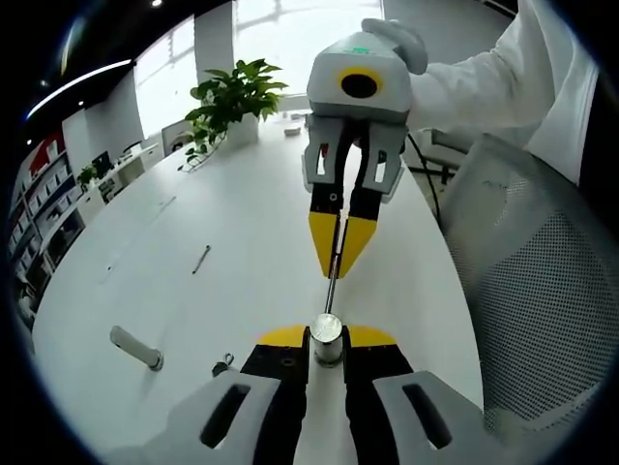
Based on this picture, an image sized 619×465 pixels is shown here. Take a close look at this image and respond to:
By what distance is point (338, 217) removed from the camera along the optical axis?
146mm

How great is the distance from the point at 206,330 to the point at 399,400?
0.20 meters

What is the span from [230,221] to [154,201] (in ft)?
1.12

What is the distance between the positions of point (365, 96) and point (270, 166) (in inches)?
16.73

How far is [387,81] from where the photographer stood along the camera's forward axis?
0.10 m

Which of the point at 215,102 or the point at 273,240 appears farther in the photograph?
the point at 215,102

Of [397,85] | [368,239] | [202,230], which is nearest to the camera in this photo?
[397,85]

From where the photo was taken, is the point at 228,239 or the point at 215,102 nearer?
the point at 228,239

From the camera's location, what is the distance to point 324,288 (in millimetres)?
211

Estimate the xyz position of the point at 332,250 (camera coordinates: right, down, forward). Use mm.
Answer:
(7, 10, 146)

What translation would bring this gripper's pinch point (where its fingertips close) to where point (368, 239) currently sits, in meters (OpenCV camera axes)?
(0.028, -0.057, 0.028)

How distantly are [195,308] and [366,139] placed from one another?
0.24m

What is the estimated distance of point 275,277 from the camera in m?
0.23

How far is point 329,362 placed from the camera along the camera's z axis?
14.9 cm

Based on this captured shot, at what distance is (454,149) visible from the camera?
5.068 feet

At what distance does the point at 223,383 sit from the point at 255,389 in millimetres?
12

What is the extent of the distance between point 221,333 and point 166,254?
0.619 ft

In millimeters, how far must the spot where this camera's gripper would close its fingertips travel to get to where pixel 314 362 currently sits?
61

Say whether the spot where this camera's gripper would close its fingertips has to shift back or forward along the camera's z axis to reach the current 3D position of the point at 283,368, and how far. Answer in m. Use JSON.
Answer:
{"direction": "back", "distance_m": 0.048}

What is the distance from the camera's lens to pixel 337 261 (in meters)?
0.15

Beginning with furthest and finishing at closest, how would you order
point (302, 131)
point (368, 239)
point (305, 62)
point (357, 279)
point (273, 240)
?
point (305, 62)
point (302, 131)
point (273, 240)
point (357, 279)
point (368, 239)

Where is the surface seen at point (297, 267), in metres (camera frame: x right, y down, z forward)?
(-0.030, 0.036, 0.235)

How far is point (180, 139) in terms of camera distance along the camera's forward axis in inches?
54.25

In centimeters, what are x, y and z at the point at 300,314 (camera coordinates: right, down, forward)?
(-2.2, 7.5, 18.9)

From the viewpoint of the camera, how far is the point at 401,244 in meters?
0.25

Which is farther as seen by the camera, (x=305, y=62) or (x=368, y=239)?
(x=305, y=62)

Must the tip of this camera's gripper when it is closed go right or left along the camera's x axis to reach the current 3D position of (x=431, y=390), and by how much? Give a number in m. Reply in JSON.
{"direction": "right", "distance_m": 0.032}
